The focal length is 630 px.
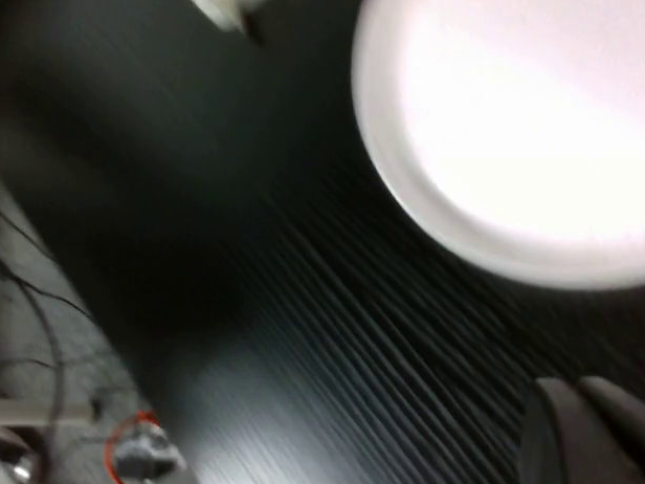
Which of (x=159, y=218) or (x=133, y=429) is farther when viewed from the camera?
(x=133, y=429)

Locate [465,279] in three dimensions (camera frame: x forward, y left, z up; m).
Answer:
(0.307, -0.069, -0.018)

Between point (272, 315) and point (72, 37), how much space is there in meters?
0.269

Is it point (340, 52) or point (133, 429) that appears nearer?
point (340, 52)

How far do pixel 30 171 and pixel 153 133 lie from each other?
11.0 cm

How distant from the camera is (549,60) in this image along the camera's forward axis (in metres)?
0.309

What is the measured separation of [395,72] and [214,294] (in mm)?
158

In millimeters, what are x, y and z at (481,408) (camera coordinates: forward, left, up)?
(291, -72, -76)

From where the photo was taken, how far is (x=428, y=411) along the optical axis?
0.985 ft

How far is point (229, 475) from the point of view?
1.097 ft

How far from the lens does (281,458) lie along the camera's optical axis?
32.4 centimetres

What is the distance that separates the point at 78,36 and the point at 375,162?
0.270 meters

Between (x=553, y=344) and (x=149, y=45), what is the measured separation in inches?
12.44

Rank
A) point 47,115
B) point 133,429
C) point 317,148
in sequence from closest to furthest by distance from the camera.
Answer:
point 317,148 < point 47,115 < point 133,429

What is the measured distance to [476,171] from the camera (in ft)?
1.026

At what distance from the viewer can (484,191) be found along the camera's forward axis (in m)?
0.309

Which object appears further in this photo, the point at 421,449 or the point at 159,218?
the point at 159,218

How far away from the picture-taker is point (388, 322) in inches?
12.49

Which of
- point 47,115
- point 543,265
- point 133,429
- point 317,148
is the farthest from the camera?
point 133,429

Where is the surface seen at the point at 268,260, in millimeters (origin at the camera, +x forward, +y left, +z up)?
(355, 30, -10)

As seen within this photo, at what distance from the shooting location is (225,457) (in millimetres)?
338

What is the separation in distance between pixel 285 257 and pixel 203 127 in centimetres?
10.6

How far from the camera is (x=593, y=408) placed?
0.334 feet
